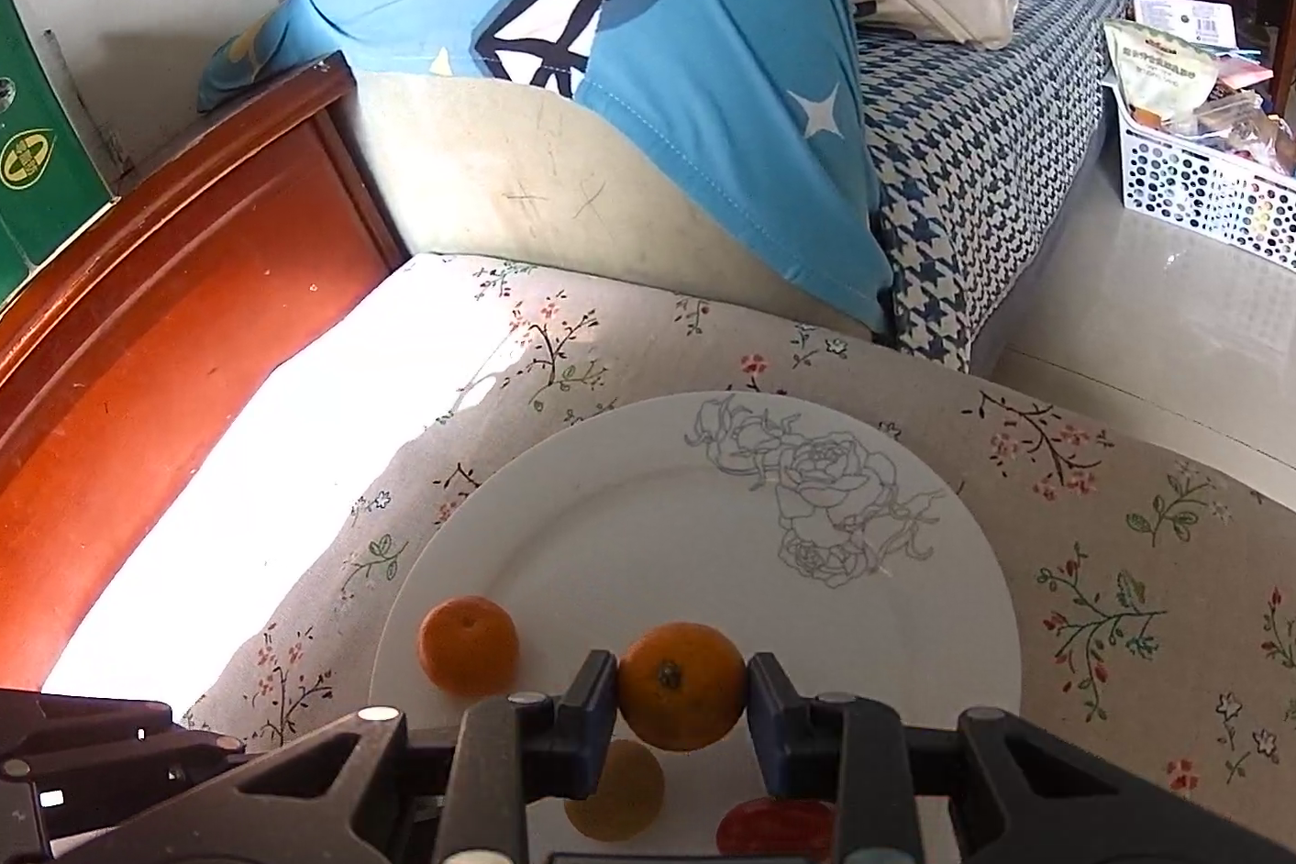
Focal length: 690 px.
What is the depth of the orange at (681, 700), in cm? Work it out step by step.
Actual size: about 2.7 cm
Endpoints: (681, 622), (681, 752)
Size in pixels = 752 - 622 = 130 px
Distance from the camera = focal length * actual size / size in pixels = 690 * 2.7 / 130 = 14.3 cm
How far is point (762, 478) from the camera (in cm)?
23.3
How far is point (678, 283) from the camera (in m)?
0.310
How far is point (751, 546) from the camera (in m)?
0.222
